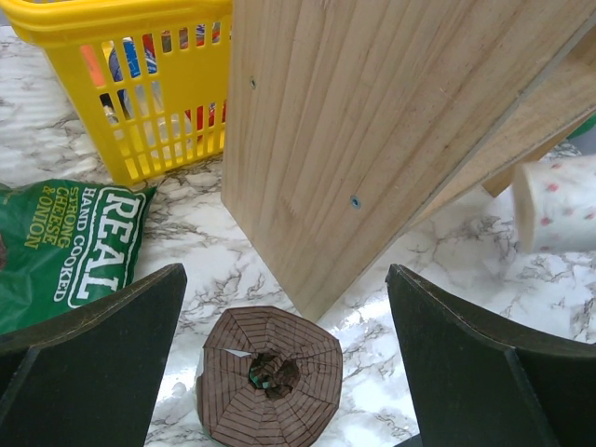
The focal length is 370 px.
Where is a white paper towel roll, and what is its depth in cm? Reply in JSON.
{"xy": [553, 191], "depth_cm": 37.6}
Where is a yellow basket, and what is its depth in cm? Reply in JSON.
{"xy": [158, 134], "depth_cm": 39.2}
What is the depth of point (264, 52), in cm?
25.7
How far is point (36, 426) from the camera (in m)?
0.070
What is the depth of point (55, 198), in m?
0.376
